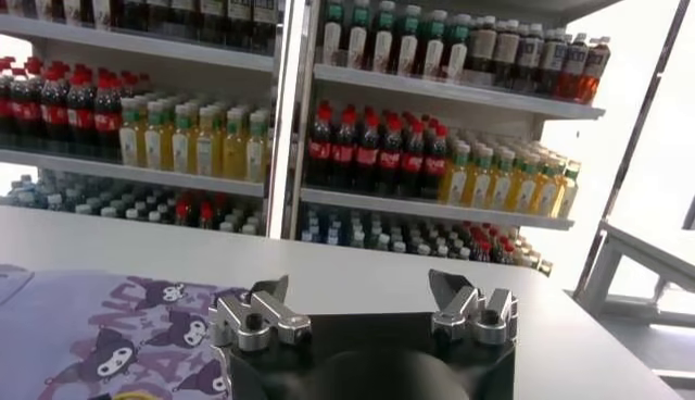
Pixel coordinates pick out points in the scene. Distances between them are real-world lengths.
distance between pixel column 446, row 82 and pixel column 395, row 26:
0.217 meters
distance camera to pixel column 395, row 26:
1.035 meters
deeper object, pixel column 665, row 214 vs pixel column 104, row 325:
pixel column 665, row 214
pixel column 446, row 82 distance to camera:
1.062 meters
